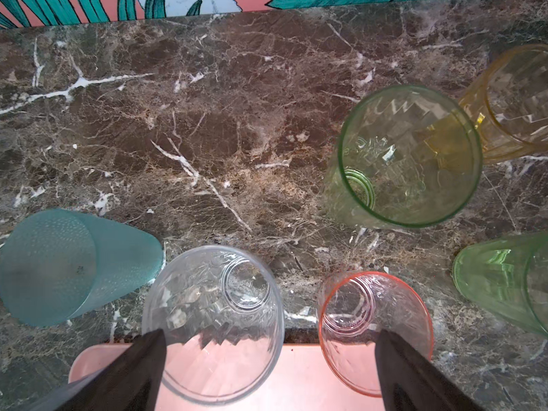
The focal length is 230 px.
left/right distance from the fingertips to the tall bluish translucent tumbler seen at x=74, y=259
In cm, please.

From here, 14.3 centimeters left.

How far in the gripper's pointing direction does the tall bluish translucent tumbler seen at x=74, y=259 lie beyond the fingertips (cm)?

7.8 centimeters.

